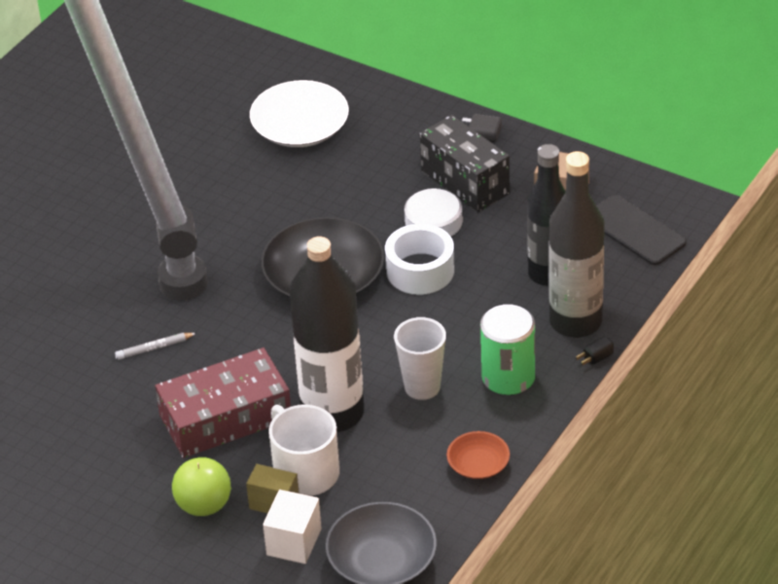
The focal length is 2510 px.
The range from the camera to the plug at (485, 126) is 12.7ft.
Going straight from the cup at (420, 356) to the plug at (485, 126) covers 1.9ft.
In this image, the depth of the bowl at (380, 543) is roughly 10.8ft.
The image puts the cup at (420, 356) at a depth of 11.2ft.
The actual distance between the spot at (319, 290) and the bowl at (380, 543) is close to 1.1ft.
